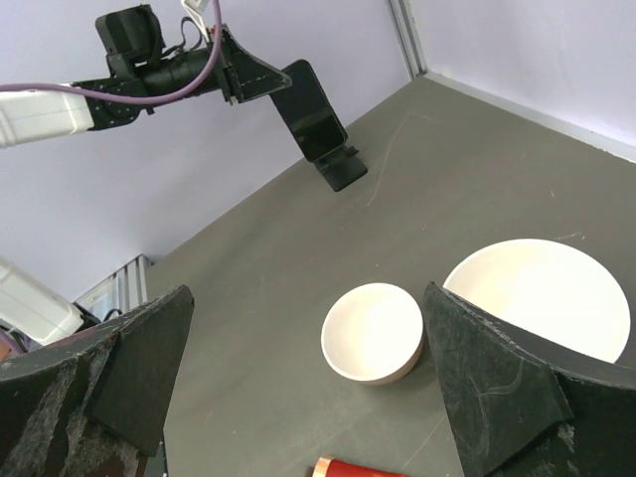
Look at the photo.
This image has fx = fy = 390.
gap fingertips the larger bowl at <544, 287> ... 346 mm
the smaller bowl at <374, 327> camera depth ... 471 mm
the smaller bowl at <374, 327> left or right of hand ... right
